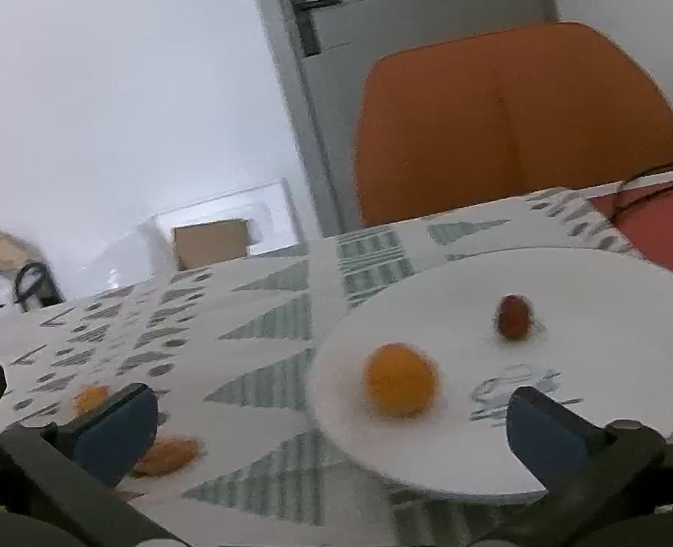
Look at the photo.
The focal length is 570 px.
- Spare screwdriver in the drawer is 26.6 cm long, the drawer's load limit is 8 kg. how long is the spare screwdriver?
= The spare screwdriver is 26.6 cm long.
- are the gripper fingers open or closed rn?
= The gripper fingers are open.
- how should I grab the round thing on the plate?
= Gently by its sides, don't squeeze hard.
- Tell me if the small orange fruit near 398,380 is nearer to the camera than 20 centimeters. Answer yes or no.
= no
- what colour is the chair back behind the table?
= The chair back is orange-brown.
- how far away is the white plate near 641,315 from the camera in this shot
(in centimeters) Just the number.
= 27.6
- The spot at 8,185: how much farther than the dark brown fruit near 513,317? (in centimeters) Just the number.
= 146.5
